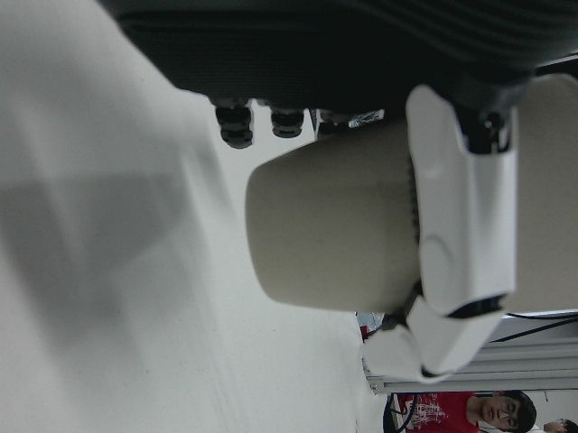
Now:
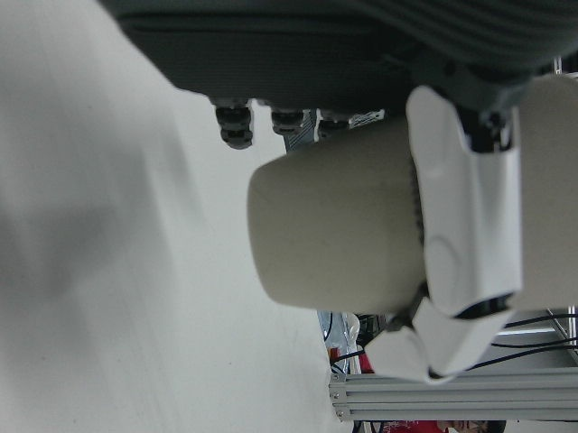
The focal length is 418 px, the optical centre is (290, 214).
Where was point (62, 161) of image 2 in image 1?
[121, 129]
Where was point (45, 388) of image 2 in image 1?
[120, 340]
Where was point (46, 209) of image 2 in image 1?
[110, 174]
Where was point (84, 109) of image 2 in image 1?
[136, 81]
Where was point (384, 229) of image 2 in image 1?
moved
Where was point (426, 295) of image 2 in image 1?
on the gripper
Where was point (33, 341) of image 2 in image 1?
[108, 296]
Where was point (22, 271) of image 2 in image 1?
[94, 231]
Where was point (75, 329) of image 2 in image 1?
[141, 288]
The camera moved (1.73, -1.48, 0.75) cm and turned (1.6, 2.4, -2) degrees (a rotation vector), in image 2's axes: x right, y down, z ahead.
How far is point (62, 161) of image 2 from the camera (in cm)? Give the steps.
Same point in image 1: (121, 129)
Lens distortion: small
Without the rotation = (121, 129) rotated by (-1.6, -2.4, 2) degrees = (104, 133)
Shift in x = 104 - 62 = 42 px
Pixels from centre = 104 - 290 = -186 px
Depth = (focal length * move right - pixels from centre * move ahead) / shift = (418 * 1.73 - (-186) * 0.75) / 42 = (723.14 - (-139.5)) / 42 = 862.64 / 42 = 20.5 cm
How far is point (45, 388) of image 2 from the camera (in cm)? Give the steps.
Same point in image 1: (120, 340)
Lens distortion: small
Without the rotation = (120, 340) rotated by (-1.6, -2.4, 2) degrees = (93, 349)
Shift in x = 93 - 45 = 48 px
Pixels from centre = 93 - 290 = -197 px
Depth = (focal length * move right - pixels from centre * move ahead) / shift = (418 * 1.73 - (-197) * 0.75) / 48 = (723.14 - (-147.75)) / 48 = 870.89 / 48 = 18.1 cm
